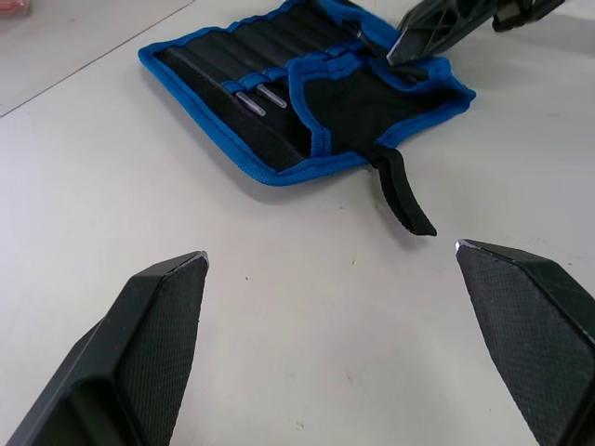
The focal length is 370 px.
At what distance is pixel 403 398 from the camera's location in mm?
126

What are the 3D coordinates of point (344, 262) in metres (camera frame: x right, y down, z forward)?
(0.020, 0.018, 0.161)

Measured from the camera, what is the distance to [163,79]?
0.222 metres

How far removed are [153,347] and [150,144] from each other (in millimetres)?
162

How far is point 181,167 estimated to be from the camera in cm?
19.3

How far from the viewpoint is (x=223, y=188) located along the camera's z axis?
18.5 cm

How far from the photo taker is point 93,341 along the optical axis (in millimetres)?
60

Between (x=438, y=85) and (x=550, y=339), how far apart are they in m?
0.194

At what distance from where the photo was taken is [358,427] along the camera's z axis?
0.123 metres

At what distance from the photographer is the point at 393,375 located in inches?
5.18

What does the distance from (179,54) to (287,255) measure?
16.6 cm

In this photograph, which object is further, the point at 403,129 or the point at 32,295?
the point at 403,129

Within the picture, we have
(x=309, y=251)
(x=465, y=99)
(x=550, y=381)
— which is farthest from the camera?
(x=465, y=99)

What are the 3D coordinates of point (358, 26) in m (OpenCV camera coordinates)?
(0.042, -0.136, 0.252)

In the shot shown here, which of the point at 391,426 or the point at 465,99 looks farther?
the point at 465,99

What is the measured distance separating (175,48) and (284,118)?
0.105m

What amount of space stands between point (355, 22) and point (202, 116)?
0.439 feet

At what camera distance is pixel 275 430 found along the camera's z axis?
121mm

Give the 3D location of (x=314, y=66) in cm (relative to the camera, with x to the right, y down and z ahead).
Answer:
(1.0, -9.6, 22.3)

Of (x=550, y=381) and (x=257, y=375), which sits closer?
(x=550, y=381)

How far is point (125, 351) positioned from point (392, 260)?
12.5 cm

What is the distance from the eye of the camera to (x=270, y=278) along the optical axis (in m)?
0.155

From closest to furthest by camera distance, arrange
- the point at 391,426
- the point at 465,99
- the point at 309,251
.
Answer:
the point at 391,426, the point at 309,251, the point at 465,99
